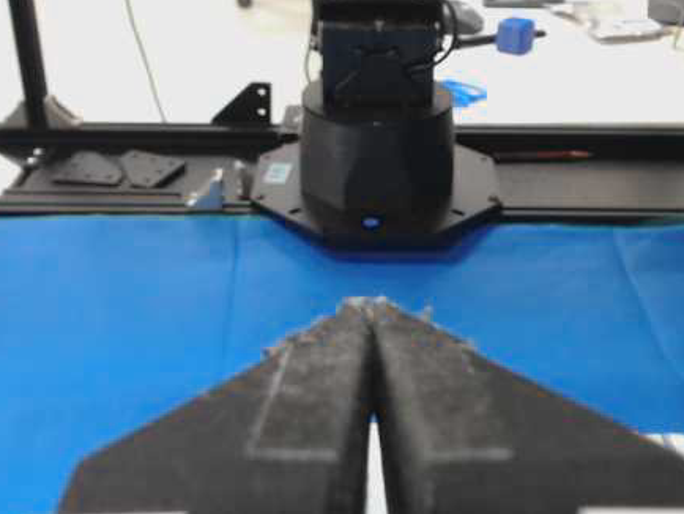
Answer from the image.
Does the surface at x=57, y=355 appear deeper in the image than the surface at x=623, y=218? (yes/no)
no
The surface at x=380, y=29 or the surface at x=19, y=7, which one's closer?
the surface at x=380, y=29
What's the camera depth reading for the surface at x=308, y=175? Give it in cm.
approx. 84.4cm
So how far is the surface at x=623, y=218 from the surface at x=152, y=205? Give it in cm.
approx. 39.7cm
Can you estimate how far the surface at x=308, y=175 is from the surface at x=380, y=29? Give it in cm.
approx. 14.7cm
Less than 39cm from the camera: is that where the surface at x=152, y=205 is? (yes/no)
no
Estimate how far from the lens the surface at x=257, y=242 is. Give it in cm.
approx. 81.4cm
